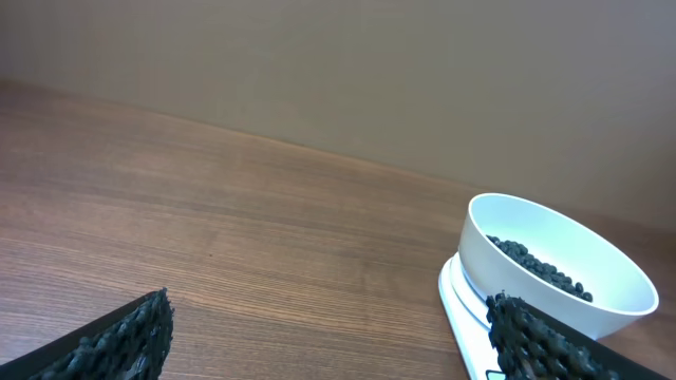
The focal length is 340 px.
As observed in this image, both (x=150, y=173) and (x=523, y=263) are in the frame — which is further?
(x=150, y=173)

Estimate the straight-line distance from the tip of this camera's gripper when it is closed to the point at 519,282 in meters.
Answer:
0.23

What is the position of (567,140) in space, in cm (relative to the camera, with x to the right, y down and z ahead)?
(42.3, -9.3, 62.8)

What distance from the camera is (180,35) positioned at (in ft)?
1.72

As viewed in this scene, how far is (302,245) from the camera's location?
382mm

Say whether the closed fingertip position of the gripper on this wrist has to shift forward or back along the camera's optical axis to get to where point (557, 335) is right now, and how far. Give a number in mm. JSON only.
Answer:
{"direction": "back", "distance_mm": 23}

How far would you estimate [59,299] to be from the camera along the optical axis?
10.03 inches

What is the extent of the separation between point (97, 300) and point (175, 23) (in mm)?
430

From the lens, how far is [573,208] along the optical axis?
704mm

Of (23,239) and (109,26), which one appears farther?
(109,26)

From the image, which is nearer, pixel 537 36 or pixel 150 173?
pixel 150 173

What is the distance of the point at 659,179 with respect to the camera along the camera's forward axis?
2.214 ft

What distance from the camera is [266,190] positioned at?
0.46m

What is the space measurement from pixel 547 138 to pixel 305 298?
1.812 ft

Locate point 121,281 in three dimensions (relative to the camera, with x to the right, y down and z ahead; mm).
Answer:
(-180, 75, 282)

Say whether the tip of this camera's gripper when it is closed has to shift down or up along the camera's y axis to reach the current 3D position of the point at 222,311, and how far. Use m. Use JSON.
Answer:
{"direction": "down", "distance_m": 0.066}

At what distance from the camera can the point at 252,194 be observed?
44.0 cm

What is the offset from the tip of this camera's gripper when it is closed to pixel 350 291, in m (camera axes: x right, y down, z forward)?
(0.012, 0.066, 0.245)

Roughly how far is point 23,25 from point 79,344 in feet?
2.23

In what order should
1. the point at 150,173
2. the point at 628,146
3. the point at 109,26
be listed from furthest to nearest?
the point at 628,146 → the point at 109,26 → the point at 150,173

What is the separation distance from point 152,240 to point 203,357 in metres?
0.14

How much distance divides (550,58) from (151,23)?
63.3 centimetres

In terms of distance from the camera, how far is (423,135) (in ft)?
2.03

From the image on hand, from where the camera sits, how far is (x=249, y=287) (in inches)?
12.25

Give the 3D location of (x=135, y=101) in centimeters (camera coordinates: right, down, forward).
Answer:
(-34.3, -15.0, 57.3)

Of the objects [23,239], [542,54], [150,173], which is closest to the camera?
[23,239]

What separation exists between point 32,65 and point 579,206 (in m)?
1.02
